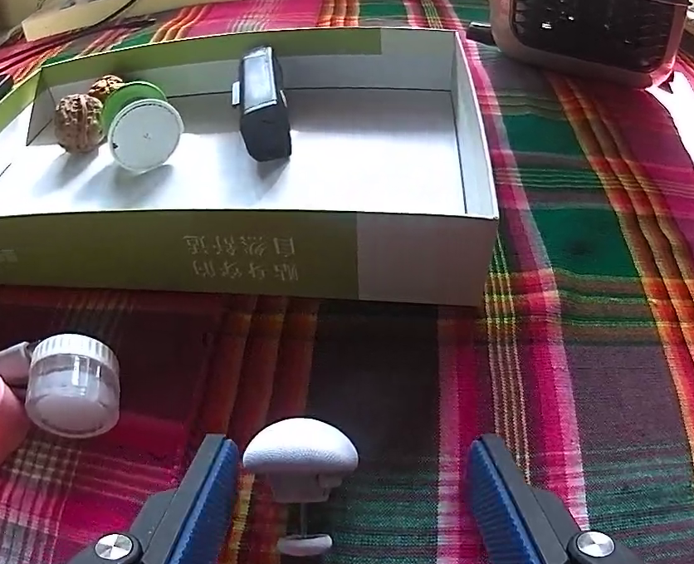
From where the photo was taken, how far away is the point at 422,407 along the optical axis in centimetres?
13.5

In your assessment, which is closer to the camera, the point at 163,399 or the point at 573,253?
the point at 163,399

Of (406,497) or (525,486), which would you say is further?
(406,497)

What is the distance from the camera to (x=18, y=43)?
442mm

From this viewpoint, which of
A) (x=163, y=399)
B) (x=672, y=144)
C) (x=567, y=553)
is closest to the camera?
(x=567, y=553)

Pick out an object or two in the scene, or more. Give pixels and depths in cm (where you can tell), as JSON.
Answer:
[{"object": "small white mushroom-shaped knob", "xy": [300, 454], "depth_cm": 10.4}, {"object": "small clear jar", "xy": [75, 384]}]

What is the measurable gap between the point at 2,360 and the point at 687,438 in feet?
0.683

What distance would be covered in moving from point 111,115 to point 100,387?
146 mm

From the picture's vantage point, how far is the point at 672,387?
5.19 inches

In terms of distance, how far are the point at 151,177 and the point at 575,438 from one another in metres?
0.194

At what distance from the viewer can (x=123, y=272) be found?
0.158m

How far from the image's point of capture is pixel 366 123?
22.9cm

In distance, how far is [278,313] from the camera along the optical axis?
0.520ft

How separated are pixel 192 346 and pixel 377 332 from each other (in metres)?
0.057

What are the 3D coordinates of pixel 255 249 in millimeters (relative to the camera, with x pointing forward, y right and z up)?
(144, -26, 9)

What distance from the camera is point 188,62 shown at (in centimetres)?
24.8

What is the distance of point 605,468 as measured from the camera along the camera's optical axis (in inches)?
4.64

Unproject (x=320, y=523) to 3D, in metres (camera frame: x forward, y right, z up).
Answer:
(0.114, -0.007, -0.058)
